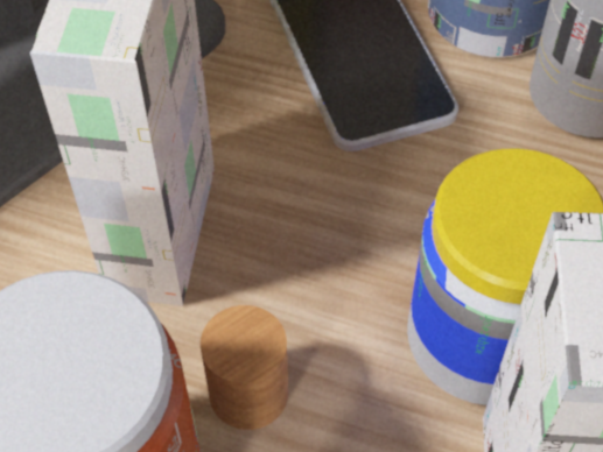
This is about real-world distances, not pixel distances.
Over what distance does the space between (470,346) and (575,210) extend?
71mm

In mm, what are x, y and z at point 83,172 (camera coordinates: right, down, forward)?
(-90, -22, 437)

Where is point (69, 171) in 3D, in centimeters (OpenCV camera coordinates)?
(-9.6, -2.2, 43.8)

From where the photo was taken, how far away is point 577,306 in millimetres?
331

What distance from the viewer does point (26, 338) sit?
1.196ft

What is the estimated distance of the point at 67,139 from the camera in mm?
419

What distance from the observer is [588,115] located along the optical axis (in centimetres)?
55.8

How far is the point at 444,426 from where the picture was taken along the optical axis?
487mm

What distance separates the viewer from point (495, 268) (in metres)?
0.410

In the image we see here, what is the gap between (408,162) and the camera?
1.870ft

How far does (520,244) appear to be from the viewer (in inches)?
16.38

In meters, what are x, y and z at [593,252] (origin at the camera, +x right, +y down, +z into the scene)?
(0.091, 0.008, 0.342)

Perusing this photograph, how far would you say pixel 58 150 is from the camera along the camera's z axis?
22.18 inches
